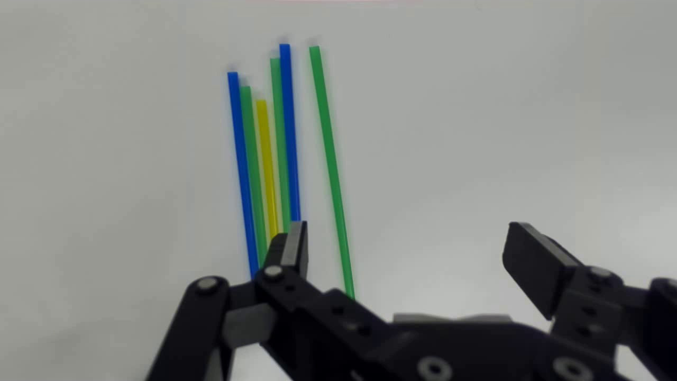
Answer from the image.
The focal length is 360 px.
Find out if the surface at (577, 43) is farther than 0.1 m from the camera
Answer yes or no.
Yes

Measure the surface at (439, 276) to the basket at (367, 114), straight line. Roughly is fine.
Not in the image

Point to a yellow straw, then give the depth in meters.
(266, 154), 0.30 m

